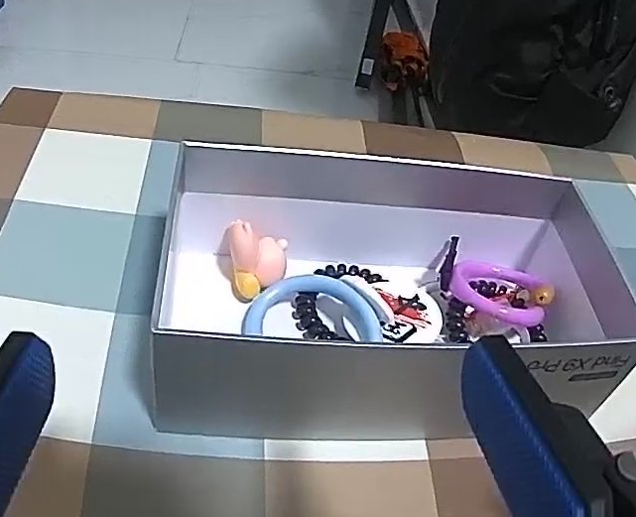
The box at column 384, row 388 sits 20.2 centimetres from the camera.
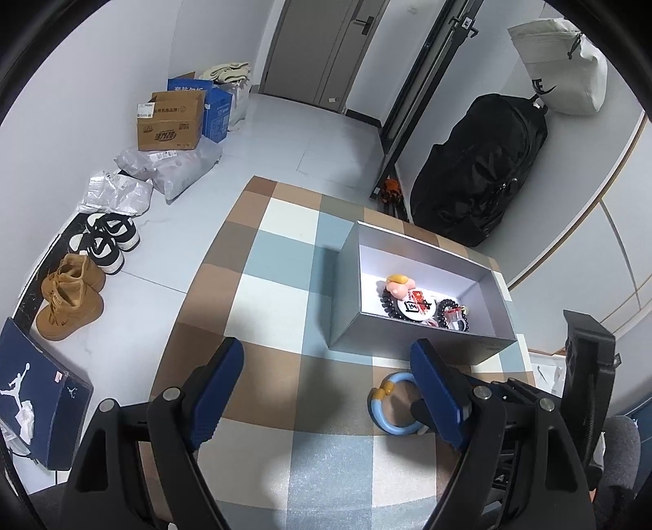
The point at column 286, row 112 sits 167.1 centimetres from the camera.
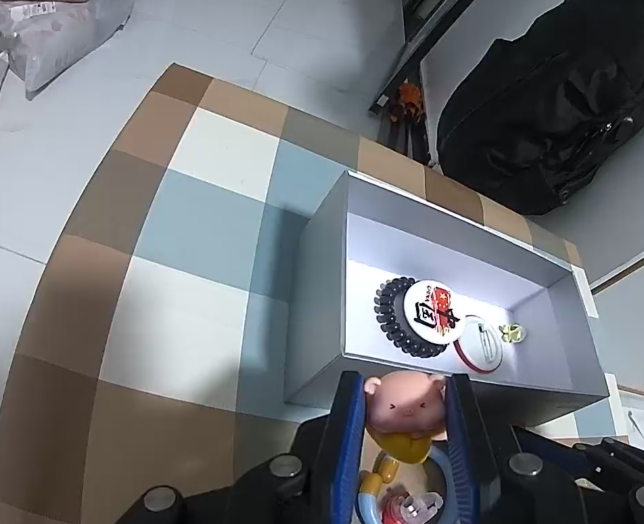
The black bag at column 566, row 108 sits 43.2 centimetres from the camera.
